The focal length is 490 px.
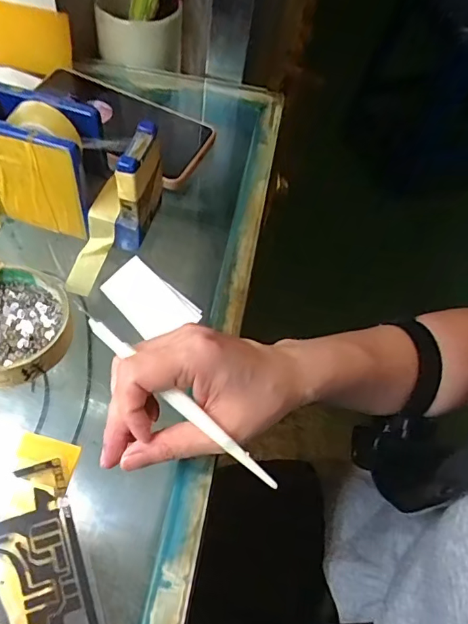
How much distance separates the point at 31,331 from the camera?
0.32 metres

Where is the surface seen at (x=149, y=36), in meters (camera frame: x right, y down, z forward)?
(-0.083, -0.258, 0.493)

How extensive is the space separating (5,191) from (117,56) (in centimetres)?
23.8

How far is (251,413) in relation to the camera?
27.1 cm

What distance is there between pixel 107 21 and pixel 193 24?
86 millimetres

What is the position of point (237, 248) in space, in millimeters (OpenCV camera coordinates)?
(2, -48, 392)

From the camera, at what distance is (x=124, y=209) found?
1.095 ft

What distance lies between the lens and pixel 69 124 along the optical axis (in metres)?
0.32

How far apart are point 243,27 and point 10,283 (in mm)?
355

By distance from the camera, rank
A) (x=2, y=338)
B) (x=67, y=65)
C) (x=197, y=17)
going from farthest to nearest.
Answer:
(x=197, y=17)
(x=67, y=65)
(x=2, y=338)

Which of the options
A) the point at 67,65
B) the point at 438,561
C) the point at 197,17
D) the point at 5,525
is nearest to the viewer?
the point at 5,525

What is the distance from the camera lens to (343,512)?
472 mm

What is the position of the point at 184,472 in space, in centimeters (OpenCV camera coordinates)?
(-3.1, 10.0, 28.8)

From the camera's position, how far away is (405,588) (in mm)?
301

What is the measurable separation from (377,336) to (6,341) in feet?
0.86

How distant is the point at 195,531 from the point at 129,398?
0.09 m

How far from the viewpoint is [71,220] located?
35.8cm

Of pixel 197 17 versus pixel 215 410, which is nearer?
pixel 215 410

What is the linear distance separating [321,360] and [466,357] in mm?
138

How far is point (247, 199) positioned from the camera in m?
0.43

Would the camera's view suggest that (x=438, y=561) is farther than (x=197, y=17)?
No

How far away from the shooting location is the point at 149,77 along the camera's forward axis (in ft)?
1.62

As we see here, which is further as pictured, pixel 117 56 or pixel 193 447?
pixel 117 56
